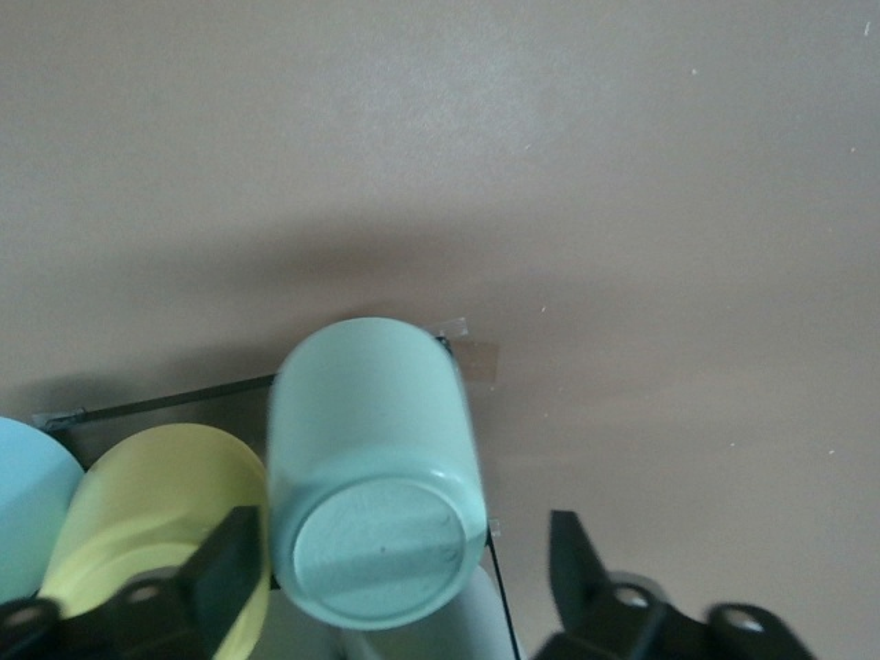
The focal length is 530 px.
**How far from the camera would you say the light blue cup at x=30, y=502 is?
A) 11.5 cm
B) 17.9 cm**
B) 17.9 cm

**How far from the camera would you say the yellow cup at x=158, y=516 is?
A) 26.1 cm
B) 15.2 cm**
B) 15.2 cm

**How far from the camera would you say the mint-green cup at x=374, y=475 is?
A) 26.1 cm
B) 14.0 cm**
B) 14.0 cm

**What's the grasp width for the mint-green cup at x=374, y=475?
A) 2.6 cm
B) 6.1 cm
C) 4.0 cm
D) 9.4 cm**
B) 6.1 cm

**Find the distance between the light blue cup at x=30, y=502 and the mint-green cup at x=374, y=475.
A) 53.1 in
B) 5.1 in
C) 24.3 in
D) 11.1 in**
B) 5.1 in

